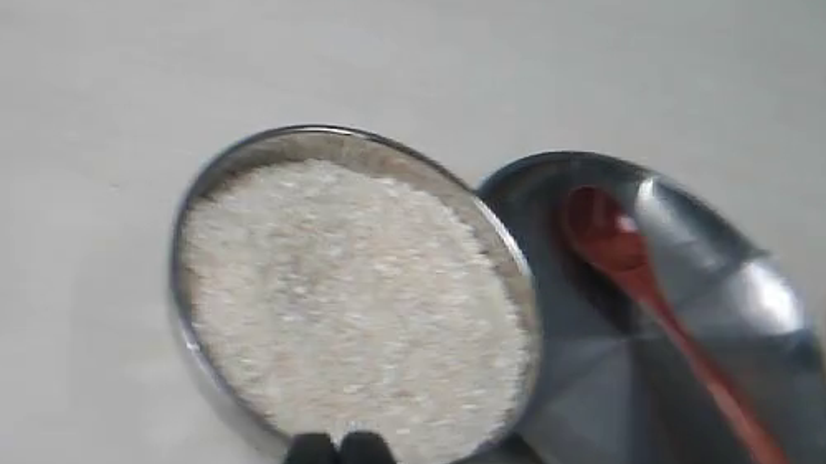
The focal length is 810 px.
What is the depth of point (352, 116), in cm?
41.2
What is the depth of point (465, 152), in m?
0.426
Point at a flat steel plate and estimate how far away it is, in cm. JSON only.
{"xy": [752, 291], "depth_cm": 42.1}
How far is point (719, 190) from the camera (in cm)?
48.0
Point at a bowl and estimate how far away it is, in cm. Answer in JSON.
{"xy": [179, 273], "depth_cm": 26.2}
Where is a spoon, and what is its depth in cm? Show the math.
Location: (694, 362)
Endpoints: (569, 193), (789, 463)
Size in the image = √((789 - 569)² + (463 - 193)²) = 348 px
Real size ≈ 16.0 cm
Depth = focal length · real size / size in the image = 810 · 16.0 / 348 = 37.2 cm
